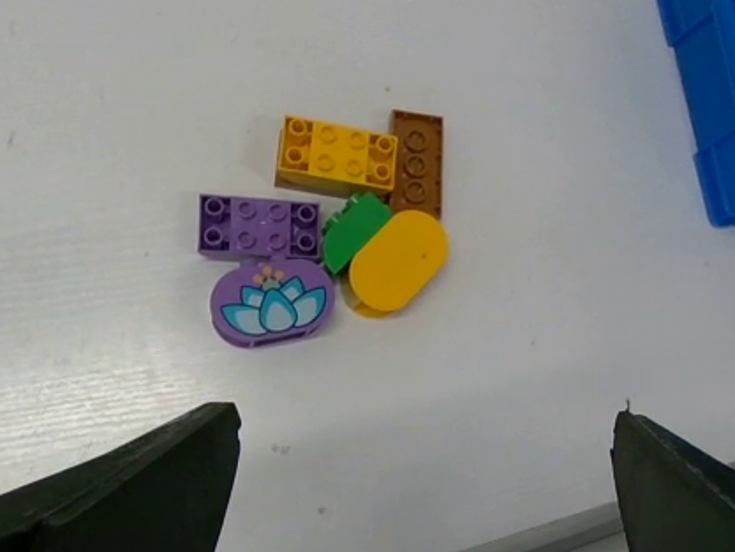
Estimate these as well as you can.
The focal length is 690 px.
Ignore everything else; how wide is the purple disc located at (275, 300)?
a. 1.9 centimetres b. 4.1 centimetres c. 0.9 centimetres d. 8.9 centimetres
b

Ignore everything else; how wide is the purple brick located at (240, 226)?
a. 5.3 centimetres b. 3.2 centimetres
b

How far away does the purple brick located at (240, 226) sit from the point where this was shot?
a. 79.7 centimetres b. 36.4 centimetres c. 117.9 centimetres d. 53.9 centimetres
b

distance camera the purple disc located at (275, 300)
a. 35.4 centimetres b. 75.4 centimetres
a

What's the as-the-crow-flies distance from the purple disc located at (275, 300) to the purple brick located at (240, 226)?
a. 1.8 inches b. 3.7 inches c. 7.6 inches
a

